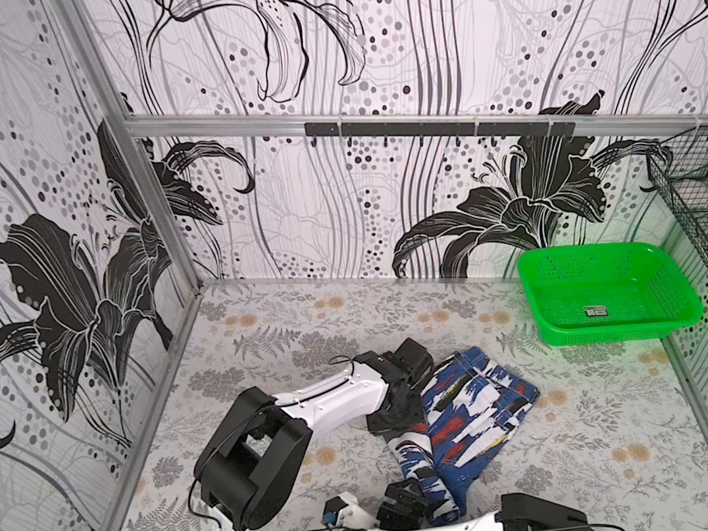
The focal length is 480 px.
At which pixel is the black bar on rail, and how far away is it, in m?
(328, 129), 0.931 m
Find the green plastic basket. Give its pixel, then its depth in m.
(578, 294), 1.202 m
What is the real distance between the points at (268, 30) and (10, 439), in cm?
76.2
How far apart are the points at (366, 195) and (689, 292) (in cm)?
77.7
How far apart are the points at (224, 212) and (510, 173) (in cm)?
65.5
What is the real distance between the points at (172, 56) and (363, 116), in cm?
35.1
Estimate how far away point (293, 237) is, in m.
1.18
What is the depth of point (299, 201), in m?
1.09
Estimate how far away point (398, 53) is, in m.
0.86
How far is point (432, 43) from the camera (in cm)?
84.4
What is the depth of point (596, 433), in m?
0.97
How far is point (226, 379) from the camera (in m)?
1.05
